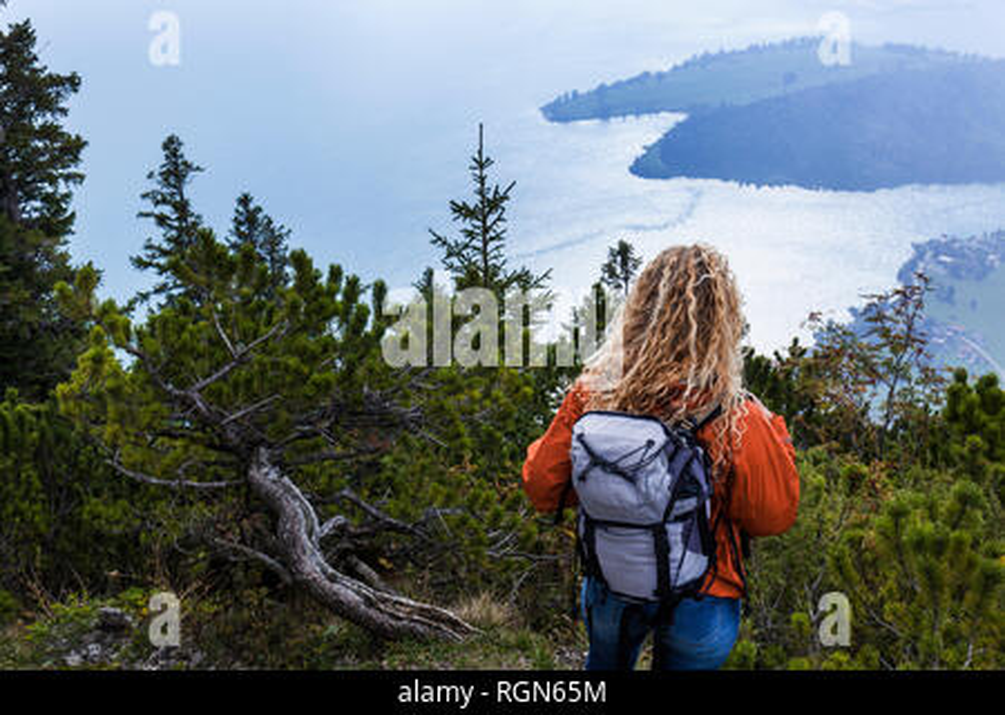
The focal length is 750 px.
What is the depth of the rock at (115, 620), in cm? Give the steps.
Opposite edges: (97, 619), (133, 619)
Physical size ≈ 28.2 cm
Size in pixels = 133 − 97 = 36 px
Distance from the camera = focal length × physical size / size in pixels = 750 × 28.2 / 36 = 587.5 cm
